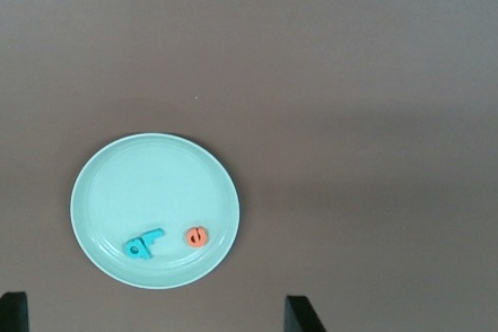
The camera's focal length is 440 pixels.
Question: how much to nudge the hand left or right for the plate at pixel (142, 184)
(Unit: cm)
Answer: Close to 4.1 cm left.

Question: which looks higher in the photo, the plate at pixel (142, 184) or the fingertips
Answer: In the photo, the plate at pixel (142, 184) appears higher than the fingertips.

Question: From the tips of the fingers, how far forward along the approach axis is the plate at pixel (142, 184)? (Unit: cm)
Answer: Approximately 36.3 cm.

